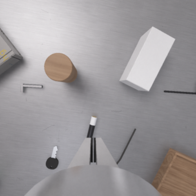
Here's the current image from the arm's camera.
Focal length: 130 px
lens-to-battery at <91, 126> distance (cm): 24.2
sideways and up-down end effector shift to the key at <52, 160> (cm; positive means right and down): (-7.5, 8.0)
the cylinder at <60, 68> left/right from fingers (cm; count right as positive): -3.8
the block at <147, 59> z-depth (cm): 20.2
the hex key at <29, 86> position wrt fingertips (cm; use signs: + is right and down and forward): (-11.0, -5.7, 11.1)
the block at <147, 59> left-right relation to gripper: right
